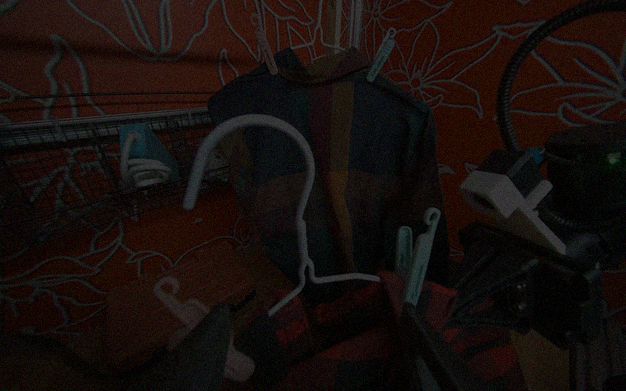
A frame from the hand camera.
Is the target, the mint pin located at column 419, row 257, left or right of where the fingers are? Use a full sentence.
Measured against the claw, the mint pin located at column 419, row 257 lies right.
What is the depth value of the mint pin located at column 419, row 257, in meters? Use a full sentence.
Looking through the camera, the mint pin located at column 419, row 257 is about 0.159 metres away.
